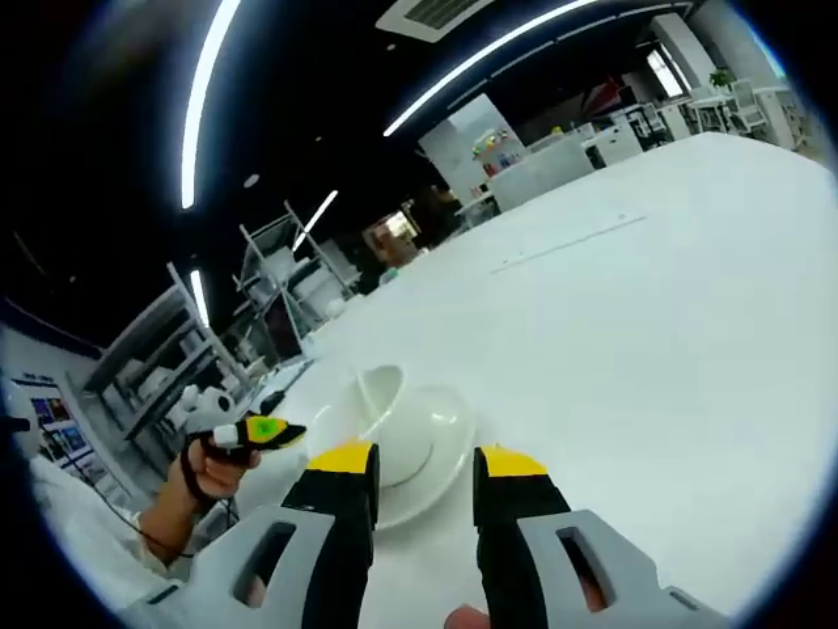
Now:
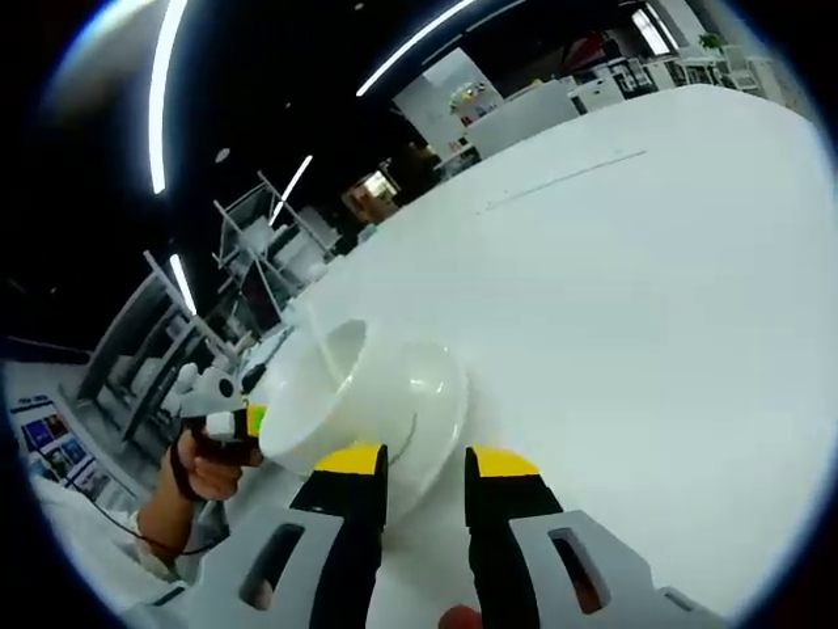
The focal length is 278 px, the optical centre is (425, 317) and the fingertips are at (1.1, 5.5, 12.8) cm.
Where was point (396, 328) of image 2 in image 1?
[413, 370]
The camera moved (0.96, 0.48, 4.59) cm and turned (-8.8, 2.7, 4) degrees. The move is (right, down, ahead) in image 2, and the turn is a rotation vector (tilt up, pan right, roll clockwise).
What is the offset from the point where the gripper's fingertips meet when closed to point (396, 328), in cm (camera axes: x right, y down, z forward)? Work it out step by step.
Same point in image 1: (413, 370)
Lens distortion: small
With the camera's turn undone = (413, 370) rotated by (8.8, -2.7, -4) degrees = (402, 328)
Shift in x = 402 - 396 = 6 px, too small to triangulate
Estimated depth ~ 30.2 cm
Right of the camera = (x - centre x) * depth / focal length = (396 - 425) * 30.2 / 278 = -3.2 cm
Down from the camera = (y - centre y) * depth / focal length = (328 - 317) * 30.2 / 278 = 1.2 cm
From the fingertips = (right, down, depth) - fingertips = (-3.2, 1.2, 30.2) - (1.1, 5.5, 12.8) = (-4.3, -4.3, 17.4) cm
Is that point where the fingertips would close? no
